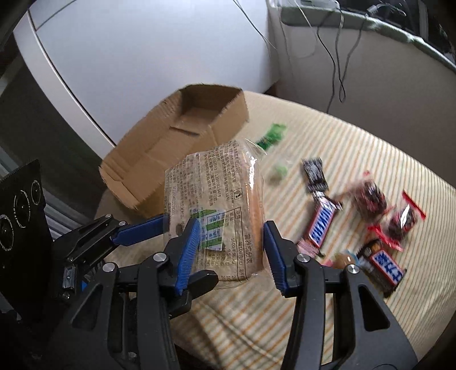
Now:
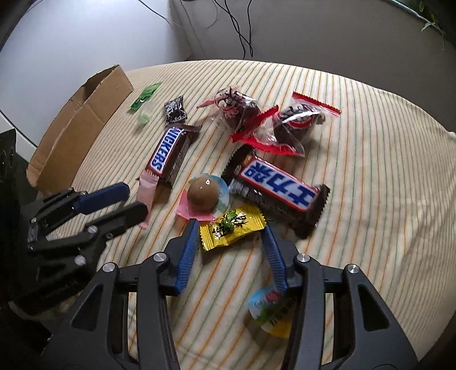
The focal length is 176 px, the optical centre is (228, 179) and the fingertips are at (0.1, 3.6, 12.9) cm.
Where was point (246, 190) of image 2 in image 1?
[372, 269]
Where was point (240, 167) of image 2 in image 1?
[370, 251]
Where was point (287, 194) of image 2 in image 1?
[391, 274]
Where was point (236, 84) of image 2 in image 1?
[362, 162]
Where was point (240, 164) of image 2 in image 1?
[369, 248]
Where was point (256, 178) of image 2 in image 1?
[380, 262]
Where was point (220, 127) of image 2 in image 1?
[354, 208]
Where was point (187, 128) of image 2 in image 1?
[333, 203]
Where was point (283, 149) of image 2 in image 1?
[394, 243]
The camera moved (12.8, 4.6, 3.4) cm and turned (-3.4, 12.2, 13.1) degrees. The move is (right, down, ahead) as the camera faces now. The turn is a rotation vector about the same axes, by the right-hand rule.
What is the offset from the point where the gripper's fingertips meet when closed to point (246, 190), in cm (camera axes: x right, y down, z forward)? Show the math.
Match in image 1: (372, 269)
Lens distortion: too large to triangulate
Estimated depth ~ 12.4 cm
Right of the camera = (x - centre x) * depth / focal length = (246 - 228) * 12.4 / 176 = 1.3 cm
Down from the camera = (y - centre y) * depth / focal length = (190 - 179) * 12.4 / 176 = 0.8 cm
From the fingertips = (right, down, depth) - fingertips = (1.3, 0.8, 12.4) - (0.1, 3.6, 12.9) = (1.2, -2.8, -0.5) cm
Between the fingers? no
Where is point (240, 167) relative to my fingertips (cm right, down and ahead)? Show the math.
Match in image 1: (370, 251)
Lens distortion: too large to triangulate
Estimated depth ~ 13.5 cm
Right of the camera = (x - centre x) * depth / focal length = (240 - 228) * 13.5 / 176 = 0.9 cm
Down from the camera = (y - centre y) * depth / focal length = (167 - 179) * 13.5 / 176 = -0.9 cm
From the fingertips = (right, down, depth) - fingertips = (0.9, -0.9, 13.5) - (0.1, 3.6, 12.9) = (0.8, -4.5, 0.6) cm
Between the fingers? no
